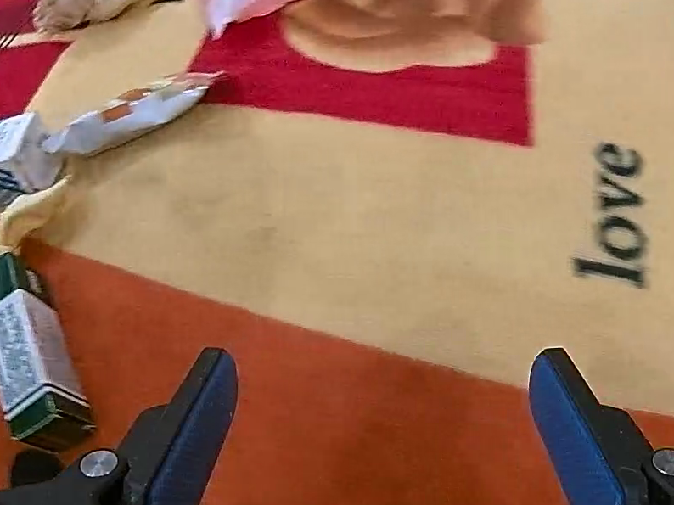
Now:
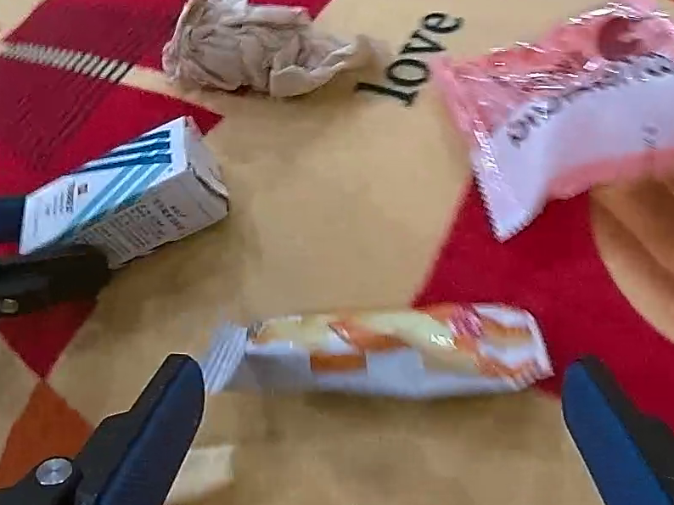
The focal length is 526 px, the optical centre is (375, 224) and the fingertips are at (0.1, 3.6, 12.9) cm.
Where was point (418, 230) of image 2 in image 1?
[177, 58]
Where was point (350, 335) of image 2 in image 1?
[122, 93]
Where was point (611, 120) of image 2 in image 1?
out of view
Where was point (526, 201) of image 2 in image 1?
[225, 15]
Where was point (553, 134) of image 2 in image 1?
out of view
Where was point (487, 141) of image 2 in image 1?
out of view
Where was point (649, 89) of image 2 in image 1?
out of view
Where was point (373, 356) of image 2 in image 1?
[134, 103]
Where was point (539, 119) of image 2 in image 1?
out of view
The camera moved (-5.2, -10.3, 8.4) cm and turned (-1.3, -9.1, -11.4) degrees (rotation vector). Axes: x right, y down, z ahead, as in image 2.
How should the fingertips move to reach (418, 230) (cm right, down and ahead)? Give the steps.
In image 1: (177, 58)
Lens distortion: too large to triangulate
Estimated depth ≈ 15.8 cm
Right of the camera = (x - centre x) * depth / focal length = (418 - 375) * 15.8 / 526 = 1.3 cm
Down from the camera = (y - centre y) * depth / focal length = (230 - 224) * 15.8 / 526 = 0.2 cm
From the fingertips = (right, down, depth) - fingertips = (1.3, 0.2, 15.8) - (0.1, 3.6, 12.9) = (1.2, -3.4, 2.9) cm
Would closing now pinch that exact spot? no
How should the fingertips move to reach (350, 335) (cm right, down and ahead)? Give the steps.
In image 1: (122, 93)
Lens distortion: too large to triangulate
Estimated depth ≈ 12.3 cm
Right of the camera = (x - centre x) * depth / focal length = (350 - 375) * 12.3 / 526 = -0.6 cm
Down from the camera = (y - centre y) * depth / focal length = (335 - 224) * 12.3 / 526 = 2.6 cm
From the fingertips = (right, down, depth) - fingertips = (-0.6, 2.6, 12.3) - (0.1, 3.6, 12.9) = (-0.7, -1.0, -0.6) cm
Would closing now pinch that exact spot? maybe
